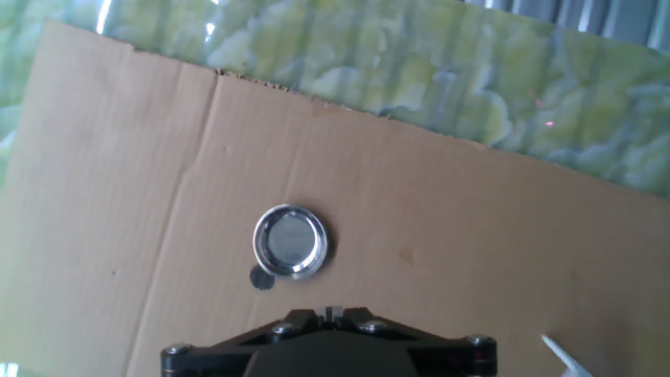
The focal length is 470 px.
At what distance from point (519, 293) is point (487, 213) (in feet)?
0.236

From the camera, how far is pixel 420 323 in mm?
395

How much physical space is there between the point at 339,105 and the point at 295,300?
167 mm

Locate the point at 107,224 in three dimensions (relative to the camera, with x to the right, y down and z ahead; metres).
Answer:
(-0.193, 0.034, 0.398)

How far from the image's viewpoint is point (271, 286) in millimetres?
397

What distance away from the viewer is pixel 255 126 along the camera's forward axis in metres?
0.391

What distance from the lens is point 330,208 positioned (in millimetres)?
393

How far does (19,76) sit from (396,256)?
34.9 centimetres

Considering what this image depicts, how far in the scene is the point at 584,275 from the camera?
39.1 centimetres

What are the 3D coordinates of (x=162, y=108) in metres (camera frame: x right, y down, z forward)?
(-0.145, -0.063, 0.393)

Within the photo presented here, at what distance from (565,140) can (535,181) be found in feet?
0.142

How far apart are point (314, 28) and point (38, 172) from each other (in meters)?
0.260

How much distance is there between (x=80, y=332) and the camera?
40.3 cm

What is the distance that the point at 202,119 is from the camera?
1.287 ft

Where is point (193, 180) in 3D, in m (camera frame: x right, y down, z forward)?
(-0.121, -0.003, 0.395)

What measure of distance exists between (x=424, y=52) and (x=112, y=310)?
33.9cm

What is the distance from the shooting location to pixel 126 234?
398 mm

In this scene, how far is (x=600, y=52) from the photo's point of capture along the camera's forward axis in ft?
1.279
